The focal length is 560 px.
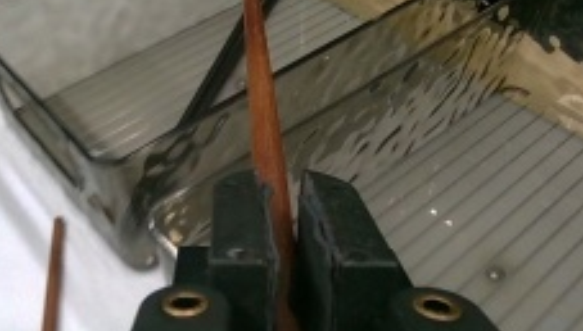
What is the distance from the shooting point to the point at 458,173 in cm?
30.7

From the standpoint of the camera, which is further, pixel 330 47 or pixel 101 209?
pixel 330 47

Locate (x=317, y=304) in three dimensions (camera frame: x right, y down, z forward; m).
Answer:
(0.003, 0.019, 0.079)

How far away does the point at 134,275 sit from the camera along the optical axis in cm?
25.5

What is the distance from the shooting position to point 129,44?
0.36 m

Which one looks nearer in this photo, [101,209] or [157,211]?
[157,211]

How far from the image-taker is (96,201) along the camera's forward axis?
231mm

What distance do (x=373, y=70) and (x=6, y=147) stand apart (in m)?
0.21

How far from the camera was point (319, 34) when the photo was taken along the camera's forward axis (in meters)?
0.39

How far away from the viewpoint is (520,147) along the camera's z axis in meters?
0.32

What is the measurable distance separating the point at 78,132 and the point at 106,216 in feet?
0.34

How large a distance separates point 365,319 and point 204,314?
2.2 centimetres

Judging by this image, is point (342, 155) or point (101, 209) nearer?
point (101, 209)

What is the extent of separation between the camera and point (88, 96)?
33.9 cm

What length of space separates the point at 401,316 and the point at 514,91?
0.31 metres

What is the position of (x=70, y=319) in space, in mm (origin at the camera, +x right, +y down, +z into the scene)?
(-98, 69, 237)

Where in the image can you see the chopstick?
[263,85]

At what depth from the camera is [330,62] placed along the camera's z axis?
0.26 metres
